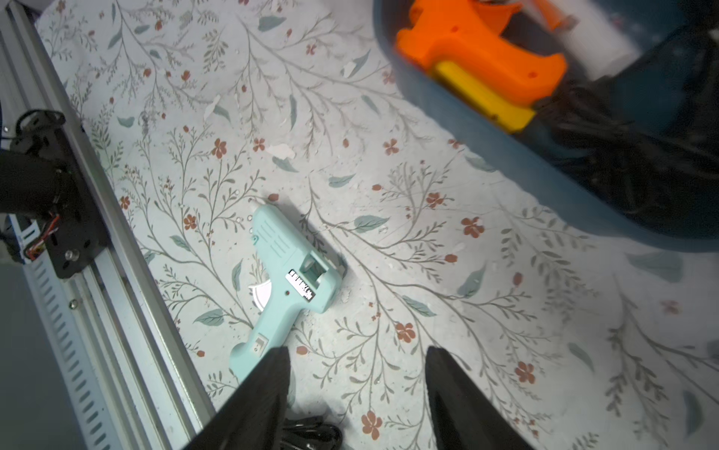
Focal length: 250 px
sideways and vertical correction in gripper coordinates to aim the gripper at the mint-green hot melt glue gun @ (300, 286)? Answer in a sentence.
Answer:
The gripper should go 46 mm left and 48 mm down.
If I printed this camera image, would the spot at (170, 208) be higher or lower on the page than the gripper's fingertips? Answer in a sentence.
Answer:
In the camera image, the spot at (170, 208) appears higher than the gripper's fingertips.
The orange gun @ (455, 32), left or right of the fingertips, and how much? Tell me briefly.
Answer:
Around 67 mm right.
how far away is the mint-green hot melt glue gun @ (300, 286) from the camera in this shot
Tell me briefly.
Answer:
About 204 mm from the camera.
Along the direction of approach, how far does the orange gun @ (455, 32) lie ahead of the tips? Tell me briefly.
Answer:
147 mm from the fingertips.
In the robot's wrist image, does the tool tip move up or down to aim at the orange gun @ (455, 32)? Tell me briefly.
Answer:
Up in the wrist-cam view.
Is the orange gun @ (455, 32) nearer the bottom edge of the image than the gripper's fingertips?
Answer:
No.
